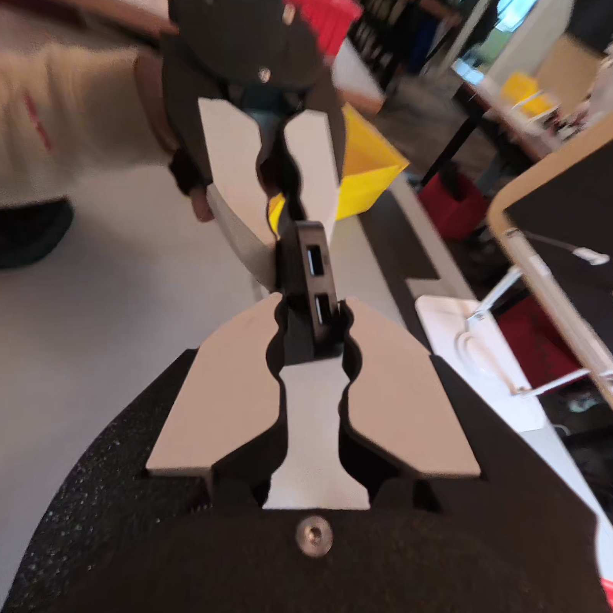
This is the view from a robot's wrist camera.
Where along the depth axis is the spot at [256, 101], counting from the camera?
Approximately 169 millimeters.

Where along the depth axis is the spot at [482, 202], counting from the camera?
Approximately 2007 millimeters.

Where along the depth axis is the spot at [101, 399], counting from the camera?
Approximately 268 millimeters.

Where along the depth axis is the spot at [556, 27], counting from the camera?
Approximately 3802 millimeters.

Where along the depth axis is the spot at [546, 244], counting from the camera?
Approximately 357 millimeters.

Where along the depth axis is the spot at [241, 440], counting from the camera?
Approximately 67 millimeters.

